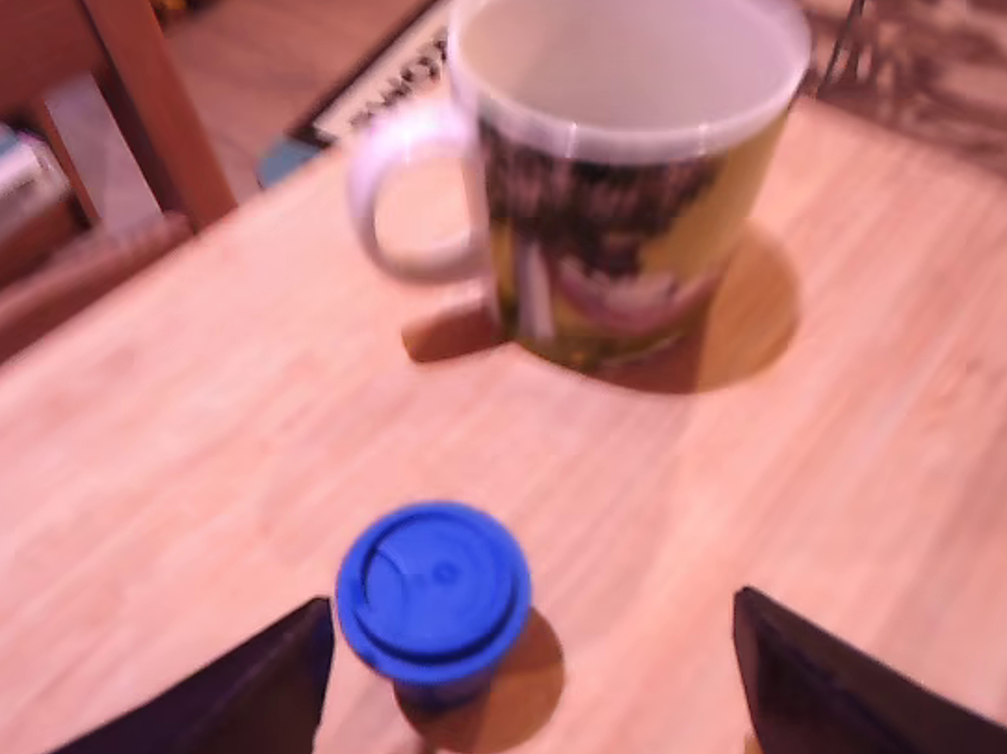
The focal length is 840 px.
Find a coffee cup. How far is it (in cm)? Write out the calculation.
Position in the image: (612, 234)
Edges: (448, 59), (745, 216)
Span in the image = sqrt((745 - 448)^2 + (216 - 59)^2) = 336 px
Physical span: about 7.7 cm
Depth = focal length * physical span / span in the image = 840 * 7.7 / 336 = 19.2 cm
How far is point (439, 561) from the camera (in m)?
0.16
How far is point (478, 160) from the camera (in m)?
0.19
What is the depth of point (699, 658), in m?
0.19
